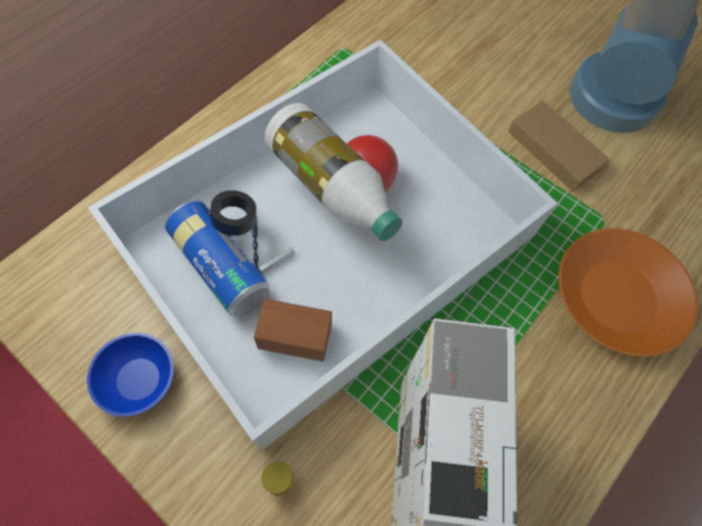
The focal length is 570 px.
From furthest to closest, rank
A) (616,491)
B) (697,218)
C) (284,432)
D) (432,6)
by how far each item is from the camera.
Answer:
(616,491) > (432,6) > (697,218) > (284,432)

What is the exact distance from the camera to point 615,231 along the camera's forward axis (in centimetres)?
66.8

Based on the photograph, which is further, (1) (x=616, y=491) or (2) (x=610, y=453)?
(1) (x=616, y=491)

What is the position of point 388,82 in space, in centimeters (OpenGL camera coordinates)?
(4.9, 23.5, -73.8)

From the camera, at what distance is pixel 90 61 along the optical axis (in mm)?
850

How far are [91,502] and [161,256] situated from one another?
0.90 m

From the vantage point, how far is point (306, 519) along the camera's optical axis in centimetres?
54.5

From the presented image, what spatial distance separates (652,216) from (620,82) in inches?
6.70

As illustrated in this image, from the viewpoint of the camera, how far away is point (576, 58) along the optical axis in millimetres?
816

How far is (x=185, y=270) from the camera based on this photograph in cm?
64.5

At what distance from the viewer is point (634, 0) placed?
2.105 feet

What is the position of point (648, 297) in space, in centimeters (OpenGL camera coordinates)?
(34.4, -4.0, -65.5)

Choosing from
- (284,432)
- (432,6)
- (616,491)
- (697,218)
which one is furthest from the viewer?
(616,491)

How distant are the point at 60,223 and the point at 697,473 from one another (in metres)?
0.88

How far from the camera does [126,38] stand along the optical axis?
874 millimetres

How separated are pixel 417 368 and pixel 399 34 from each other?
0.54m

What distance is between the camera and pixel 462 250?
67.0 cm

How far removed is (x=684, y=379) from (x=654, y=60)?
0.66m

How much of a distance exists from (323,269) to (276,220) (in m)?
0.08

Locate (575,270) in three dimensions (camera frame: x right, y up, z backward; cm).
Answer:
(26.0, -0.8, -65.8)

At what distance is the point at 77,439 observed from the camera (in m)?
1.33

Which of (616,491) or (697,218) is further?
(616,491)

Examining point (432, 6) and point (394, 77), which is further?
point (432, 6)
